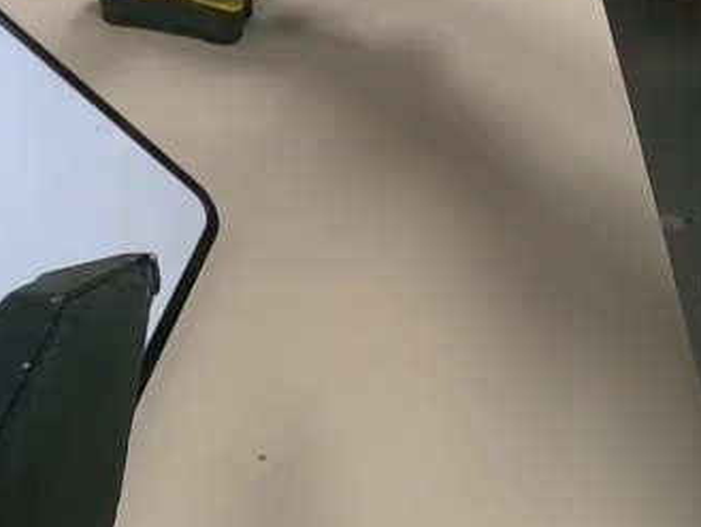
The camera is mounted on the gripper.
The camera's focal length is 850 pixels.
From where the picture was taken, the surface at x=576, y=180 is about 0.35 m away.
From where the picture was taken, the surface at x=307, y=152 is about 0.34 m away.
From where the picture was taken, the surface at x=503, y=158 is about 0.36 m away.
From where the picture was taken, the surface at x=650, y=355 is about 0.28 m away.
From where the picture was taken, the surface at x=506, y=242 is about 0.31 m away.
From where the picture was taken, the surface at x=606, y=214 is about 0.34 m away.
